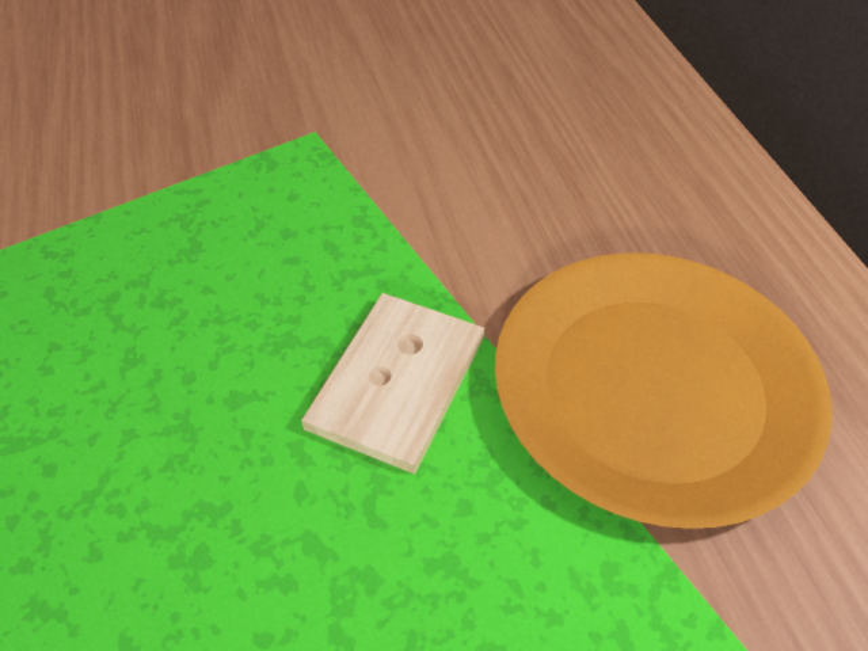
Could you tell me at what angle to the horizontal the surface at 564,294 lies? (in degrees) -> 26
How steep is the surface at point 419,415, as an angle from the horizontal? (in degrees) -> 0
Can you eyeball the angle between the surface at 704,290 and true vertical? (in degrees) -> 64
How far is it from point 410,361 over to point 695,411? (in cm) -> 15
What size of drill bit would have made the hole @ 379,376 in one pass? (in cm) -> 1
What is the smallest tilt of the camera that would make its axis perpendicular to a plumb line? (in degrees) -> 52
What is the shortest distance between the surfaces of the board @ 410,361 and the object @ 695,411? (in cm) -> 1
